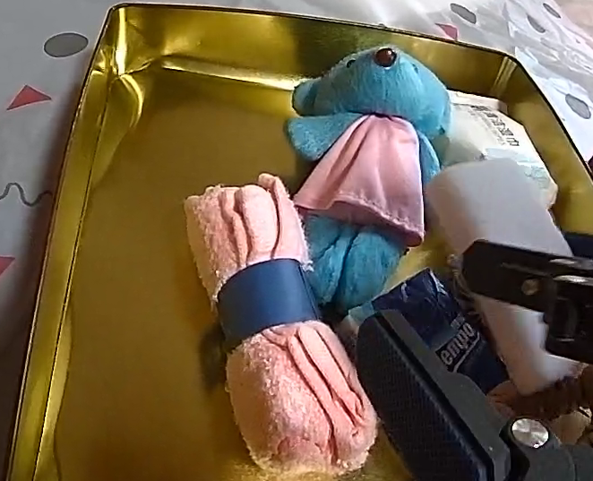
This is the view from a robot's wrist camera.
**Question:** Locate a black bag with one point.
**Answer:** not in view

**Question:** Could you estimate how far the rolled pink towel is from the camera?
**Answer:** 19.6 centimetres

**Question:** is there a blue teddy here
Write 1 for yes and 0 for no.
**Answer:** 1

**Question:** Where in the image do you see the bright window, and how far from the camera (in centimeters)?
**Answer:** bright window not found

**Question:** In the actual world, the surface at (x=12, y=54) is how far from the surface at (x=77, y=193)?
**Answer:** 15.8 centimetres

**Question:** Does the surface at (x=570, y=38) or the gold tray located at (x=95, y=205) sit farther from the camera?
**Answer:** the surface at (x=570, y=38)

